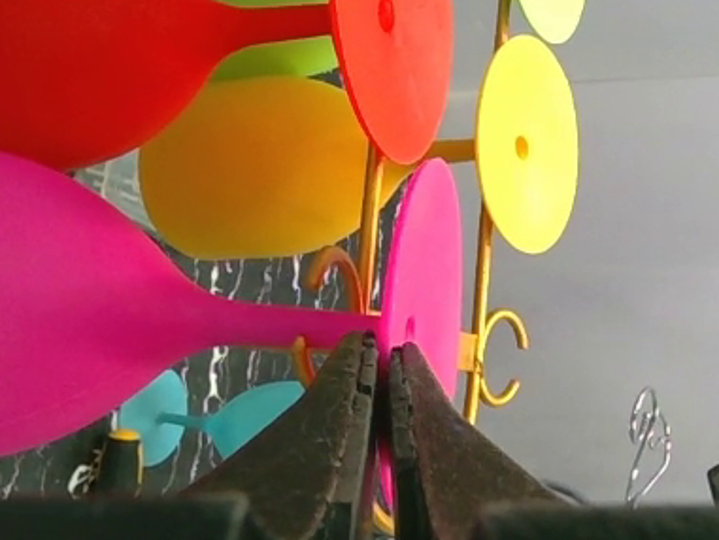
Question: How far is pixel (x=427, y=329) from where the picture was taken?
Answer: 16 cm.

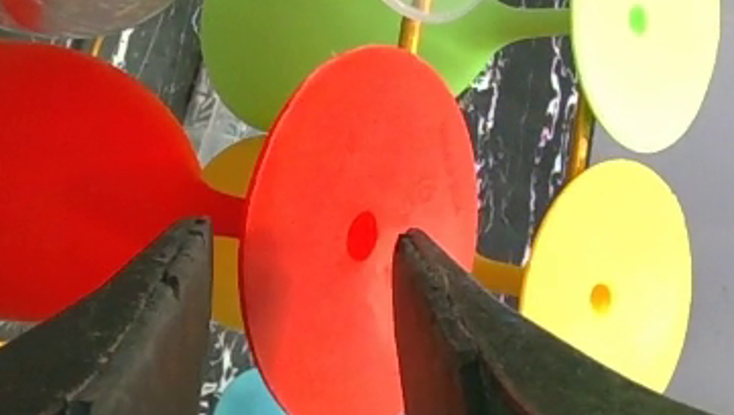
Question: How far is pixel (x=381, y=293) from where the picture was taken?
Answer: 18 cm.

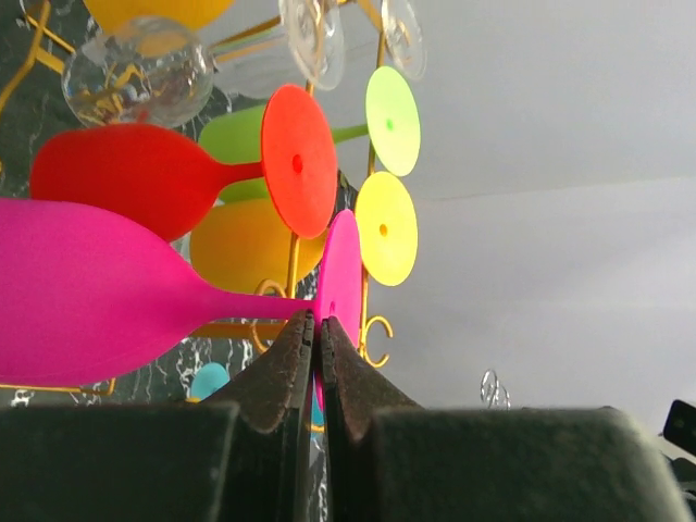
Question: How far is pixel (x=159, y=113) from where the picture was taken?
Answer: 29 cm.

